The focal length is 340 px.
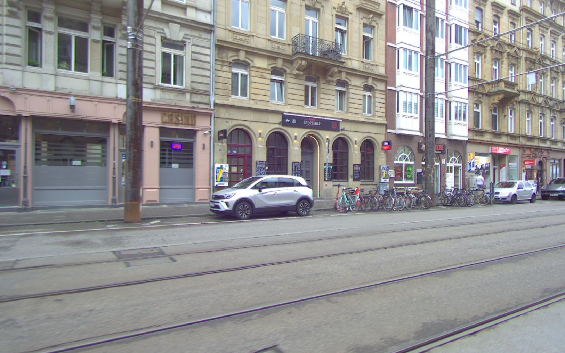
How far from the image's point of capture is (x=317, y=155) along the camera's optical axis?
2008 centimetres

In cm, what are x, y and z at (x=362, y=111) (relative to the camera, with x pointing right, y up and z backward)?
(498, 392, -2142)

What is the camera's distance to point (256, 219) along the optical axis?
10.3m

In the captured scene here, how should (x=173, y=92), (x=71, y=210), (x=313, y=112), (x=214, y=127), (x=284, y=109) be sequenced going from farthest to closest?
1. (x=313, y=112)
2. (x=284, y=109)
3. (x=214, y=127)
4. (x=173, y=92)
5. (x=71, y=210)

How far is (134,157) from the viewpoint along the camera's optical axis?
11064mm

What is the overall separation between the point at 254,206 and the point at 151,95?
6469 millimetres

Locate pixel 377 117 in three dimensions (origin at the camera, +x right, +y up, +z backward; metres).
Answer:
(6.16, 3.63, -22.18)

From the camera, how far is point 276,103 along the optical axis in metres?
18.1

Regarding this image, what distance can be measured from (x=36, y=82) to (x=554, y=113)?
4339 cm

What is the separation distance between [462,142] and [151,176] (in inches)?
913

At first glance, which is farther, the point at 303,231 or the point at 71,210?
the point at 71,210

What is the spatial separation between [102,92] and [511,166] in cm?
3334

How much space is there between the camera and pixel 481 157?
28363mm

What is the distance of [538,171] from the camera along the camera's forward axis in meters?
33.7

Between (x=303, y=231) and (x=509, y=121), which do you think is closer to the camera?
(x=303, y=231)

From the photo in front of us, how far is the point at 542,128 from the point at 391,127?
2098 cm

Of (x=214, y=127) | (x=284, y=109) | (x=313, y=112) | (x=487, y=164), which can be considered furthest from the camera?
(x=487, y=164)

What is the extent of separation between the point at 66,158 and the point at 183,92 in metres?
5.48

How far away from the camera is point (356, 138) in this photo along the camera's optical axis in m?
21.2

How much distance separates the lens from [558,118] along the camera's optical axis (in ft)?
117

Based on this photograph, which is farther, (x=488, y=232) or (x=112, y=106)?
(x=112, y=106)

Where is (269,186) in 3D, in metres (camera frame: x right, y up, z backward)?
(-0.49, -0.36, -12.74)

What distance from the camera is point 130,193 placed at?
10982 mm
